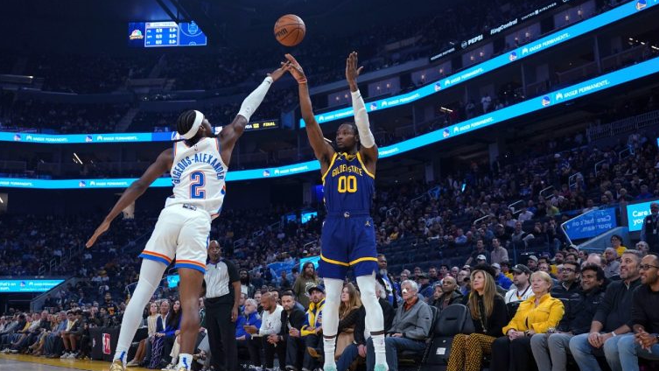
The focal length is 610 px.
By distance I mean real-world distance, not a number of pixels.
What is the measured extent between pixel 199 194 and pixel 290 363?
4376mm

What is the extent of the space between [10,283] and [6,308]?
8.53ft

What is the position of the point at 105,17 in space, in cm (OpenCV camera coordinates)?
(-1515, -1139, 4121)

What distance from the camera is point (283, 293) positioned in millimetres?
8968

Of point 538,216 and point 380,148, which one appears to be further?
point 380,148

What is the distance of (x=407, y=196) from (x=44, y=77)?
26209 mm

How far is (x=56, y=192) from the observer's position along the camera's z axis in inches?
1520

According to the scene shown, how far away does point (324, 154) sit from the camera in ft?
17.1

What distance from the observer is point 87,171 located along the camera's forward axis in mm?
37190

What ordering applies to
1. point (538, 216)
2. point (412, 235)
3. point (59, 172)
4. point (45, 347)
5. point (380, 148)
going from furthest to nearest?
point (59, 172)
point (380, 148)
point (412, 235)
point (538, 216)
point (45, 347)

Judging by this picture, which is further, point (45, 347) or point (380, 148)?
point (380, 148)

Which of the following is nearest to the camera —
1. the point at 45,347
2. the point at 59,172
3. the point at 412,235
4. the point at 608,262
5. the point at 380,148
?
the point at 608,262

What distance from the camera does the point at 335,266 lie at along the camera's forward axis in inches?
193

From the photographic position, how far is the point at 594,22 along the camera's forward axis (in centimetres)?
2389

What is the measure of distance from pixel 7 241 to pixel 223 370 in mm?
31648

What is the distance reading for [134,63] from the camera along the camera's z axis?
43231 mm

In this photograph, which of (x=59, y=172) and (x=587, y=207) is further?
(x=59, y=172)

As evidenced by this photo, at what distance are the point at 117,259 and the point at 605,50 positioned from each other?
25.4 meters

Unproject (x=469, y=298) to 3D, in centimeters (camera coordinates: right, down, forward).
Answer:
(155, 125, 672)

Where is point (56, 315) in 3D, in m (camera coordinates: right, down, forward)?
(-7.43, 3.54, 16.57)

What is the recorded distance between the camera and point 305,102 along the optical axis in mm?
5271

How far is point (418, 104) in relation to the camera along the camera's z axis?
33.2 meters

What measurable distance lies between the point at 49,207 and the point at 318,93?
18.8m
